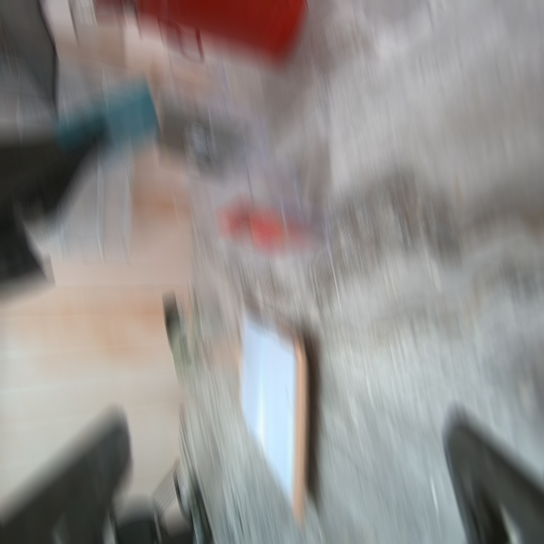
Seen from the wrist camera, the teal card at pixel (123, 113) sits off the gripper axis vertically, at 68 mm up.
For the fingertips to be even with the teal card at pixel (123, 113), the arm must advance 141 mm.
